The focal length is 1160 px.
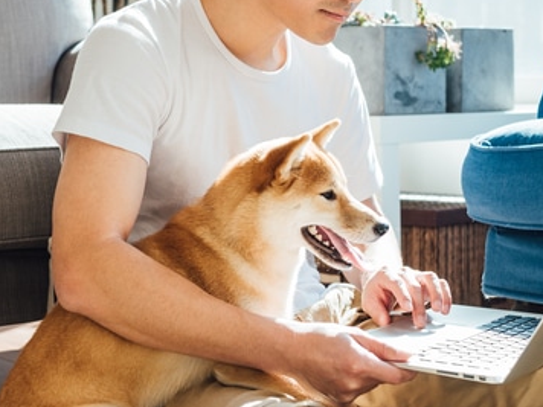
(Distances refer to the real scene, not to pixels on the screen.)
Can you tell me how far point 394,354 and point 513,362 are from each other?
128 millimetres

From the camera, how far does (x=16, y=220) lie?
189cm

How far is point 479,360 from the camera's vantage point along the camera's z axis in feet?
4.29

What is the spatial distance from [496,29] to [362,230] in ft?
5.86

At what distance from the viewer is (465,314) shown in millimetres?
1558

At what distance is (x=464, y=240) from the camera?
9.50ft

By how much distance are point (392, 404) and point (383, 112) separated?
54.2 inches

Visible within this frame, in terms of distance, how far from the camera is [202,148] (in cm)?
157

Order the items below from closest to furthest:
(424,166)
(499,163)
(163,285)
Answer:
(163,285), (499,163), (424,166)

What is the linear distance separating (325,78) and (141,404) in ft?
1.95

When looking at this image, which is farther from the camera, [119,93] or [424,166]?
[424,166]

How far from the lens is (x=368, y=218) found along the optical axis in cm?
146

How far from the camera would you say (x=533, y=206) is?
1.96 meters

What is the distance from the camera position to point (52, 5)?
2.55 meters

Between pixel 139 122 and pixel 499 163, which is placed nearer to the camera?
pixel 139 122

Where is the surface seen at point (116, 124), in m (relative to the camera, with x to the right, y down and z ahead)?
(-0.19, -0.10, 1.42)

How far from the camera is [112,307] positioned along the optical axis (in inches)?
54.0

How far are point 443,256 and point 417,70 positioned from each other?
0.46 meters

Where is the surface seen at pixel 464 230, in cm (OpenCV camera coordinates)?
(47, 7, 290)

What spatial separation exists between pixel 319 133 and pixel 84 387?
1.47 ft

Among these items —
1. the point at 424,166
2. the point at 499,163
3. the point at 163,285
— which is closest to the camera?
the point at 163,285

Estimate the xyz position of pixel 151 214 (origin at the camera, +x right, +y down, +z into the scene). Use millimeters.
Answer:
(-168, 15, 1618)

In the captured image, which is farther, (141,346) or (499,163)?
(499,163)
